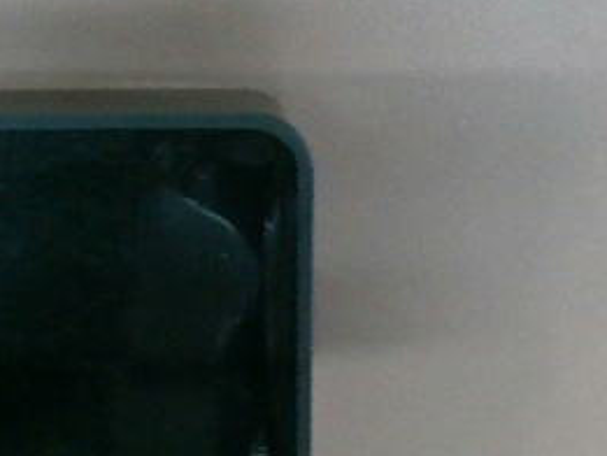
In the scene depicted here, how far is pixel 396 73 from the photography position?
1.039 feet

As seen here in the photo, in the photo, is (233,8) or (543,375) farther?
(543,375)

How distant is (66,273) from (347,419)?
0.124 m

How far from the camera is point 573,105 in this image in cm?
31.9

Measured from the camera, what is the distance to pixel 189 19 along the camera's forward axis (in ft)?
1.025

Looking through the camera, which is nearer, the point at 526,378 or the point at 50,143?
the point at 50,143

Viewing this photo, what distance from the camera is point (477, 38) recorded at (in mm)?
313

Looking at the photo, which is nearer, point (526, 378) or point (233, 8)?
point (233, 8)

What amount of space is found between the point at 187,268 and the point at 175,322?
0.022m

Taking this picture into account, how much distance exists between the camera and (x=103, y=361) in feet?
1.112

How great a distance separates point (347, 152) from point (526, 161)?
64 mm

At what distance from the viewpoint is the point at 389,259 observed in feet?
1.104

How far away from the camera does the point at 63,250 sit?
0.326 metres

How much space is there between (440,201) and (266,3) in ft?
0.308

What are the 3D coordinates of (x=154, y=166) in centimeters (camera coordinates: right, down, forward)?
(-5.2, -2.1, 31.5)

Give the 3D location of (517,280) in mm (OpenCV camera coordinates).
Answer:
(80, 20, 338)

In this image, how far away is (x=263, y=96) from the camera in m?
0.319

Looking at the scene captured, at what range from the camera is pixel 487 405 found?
35.4cm

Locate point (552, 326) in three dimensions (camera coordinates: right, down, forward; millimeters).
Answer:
(95, 38, 344)

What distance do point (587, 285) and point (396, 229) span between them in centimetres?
7.5

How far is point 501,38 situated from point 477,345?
0.378 feet
